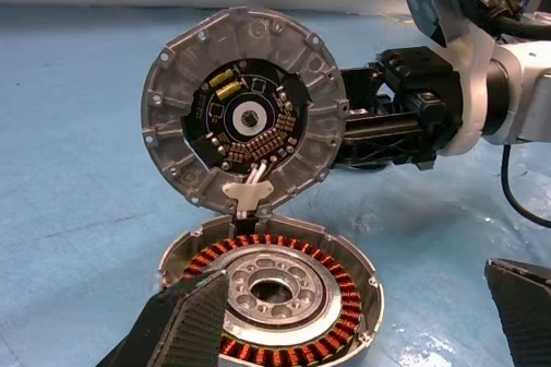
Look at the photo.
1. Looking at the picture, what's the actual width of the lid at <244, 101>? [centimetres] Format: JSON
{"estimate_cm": 8.7}
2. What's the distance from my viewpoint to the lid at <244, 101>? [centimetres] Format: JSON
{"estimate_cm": 18.1}
